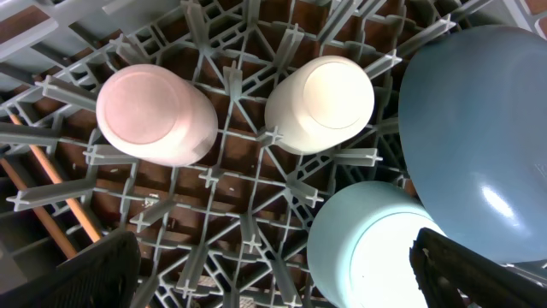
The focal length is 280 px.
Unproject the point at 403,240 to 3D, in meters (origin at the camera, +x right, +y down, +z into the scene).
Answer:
(0.095, 0.063, 0.197)

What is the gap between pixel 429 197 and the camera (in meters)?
0.19

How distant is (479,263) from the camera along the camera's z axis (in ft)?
0.22

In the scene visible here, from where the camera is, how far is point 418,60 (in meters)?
0.22

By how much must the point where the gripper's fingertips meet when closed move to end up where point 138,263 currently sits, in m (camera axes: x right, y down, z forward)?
(-0.048, 0.006, 0.005)

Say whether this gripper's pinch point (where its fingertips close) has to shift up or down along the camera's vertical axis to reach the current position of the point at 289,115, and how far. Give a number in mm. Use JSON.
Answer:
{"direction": "up", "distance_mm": 59}

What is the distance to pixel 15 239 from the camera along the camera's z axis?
21.8 centimetres

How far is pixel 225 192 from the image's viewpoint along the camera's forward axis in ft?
0.91

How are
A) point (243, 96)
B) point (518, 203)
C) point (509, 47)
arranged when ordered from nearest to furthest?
point (518, 203) < point (509, 47) < point (243, 96)

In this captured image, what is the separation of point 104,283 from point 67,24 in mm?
214

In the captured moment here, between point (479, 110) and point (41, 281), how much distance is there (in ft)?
0.76

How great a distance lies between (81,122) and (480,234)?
1.128 feet

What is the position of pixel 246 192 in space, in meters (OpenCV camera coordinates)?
(-0.024, 0.040, 0.280)

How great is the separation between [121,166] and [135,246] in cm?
19.7

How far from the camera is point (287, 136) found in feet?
0.67

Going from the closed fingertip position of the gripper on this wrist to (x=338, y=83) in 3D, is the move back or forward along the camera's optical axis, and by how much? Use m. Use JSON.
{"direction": "forward", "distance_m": 0.082}

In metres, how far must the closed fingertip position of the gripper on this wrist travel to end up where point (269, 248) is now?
0.18

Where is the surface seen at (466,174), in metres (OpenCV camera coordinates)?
(0.128, 0.014, 0.180)

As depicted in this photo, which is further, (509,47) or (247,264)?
(247,264)

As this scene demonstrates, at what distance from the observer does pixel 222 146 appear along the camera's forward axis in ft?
0.86

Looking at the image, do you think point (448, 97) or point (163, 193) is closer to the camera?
point (448, 97)

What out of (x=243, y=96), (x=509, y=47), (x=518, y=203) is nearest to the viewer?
(x=518, y=203)

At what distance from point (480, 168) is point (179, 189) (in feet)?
0.80

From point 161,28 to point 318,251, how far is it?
0.822 feet

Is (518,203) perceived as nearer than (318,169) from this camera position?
Yes

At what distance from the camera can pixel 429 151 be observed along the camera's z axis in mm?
192

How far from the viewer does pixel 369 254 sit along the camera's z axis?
0.20 m
